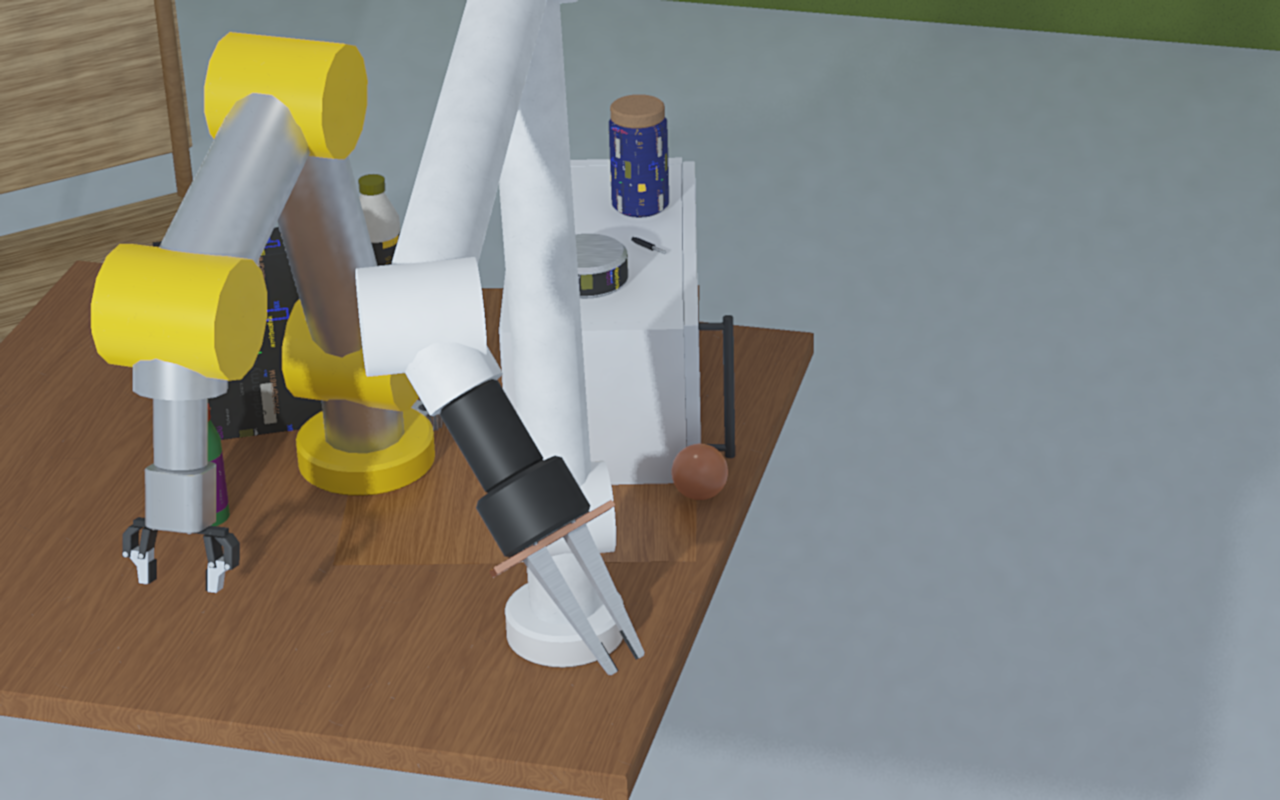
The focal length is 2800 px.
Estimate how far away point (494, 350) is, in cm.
310.9
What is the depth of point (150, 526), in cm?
248.5
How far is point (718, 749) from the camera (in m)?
3.933
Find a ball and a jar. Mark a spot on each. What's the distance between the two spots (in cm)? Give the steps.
Ball: pixel (699, 471), depth ≈ 279.3 cm
Jar: pixel (639, 156), depth ≈ 294.1 cm
Gap in the image plane ≈ 33.2 cm
Depth gap = 294.1 − 279.3 = 14.8 cm
Distance = √(gap in the image plane² + depth gap²) = √(33.2² + 14.8²) = 36.3 cm
